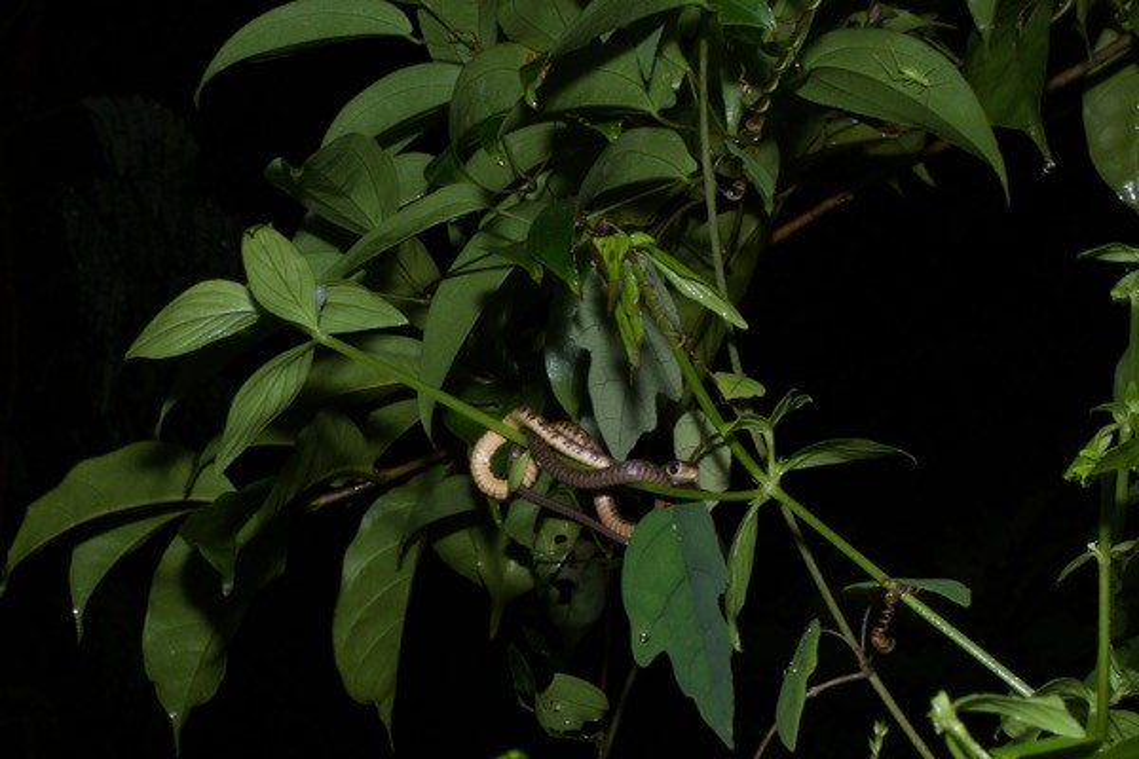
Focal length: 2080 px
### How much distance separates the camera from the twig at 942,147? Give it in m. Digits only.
0.915

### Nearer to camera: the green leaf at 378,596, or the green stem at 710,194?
green stem

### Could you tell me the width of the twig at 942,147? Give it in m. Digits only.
0.005

